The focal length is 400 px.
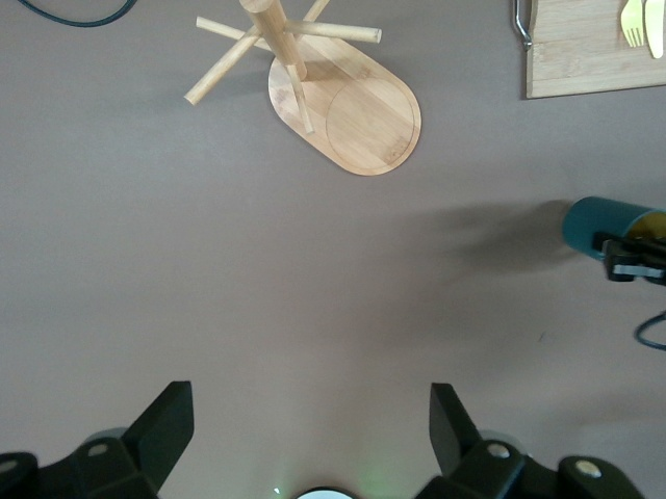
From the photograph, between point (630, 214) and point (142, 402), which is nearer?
point (630, 214)

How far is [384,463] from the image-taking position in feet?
2.28

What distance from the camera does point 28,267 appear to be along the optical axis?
0.60 metres

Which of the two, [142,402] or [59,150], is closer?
[59,150]

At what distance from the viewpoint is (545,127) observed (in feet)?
1.82

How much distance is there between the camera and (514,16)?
520 mm

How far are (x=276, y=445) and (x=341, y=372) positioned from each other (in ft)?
0.59

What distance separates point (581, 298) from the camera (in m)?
0.62

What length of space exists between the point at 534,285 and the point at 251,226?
1.431 ft

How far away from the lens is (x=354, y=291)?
0.61 meters

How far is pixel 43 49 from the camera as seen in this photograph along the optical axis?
0.53m

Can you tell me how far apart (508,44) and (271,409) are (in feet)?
2.12

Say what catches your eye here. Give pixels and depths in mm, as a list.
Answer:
- rack (360, 114): 541 mm
- cup (598, 222): 510 mm

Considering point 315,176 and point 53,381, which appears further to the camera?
point 53,381

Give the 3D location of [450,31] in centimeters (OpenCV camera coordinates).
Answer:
(14.9, -29.2, 52.5)

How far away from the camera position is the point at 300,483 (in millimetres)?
705

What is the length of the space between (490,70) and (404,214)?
224 mm

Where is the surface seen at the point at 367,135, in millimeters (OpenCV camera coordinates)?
(43, -161, 547)
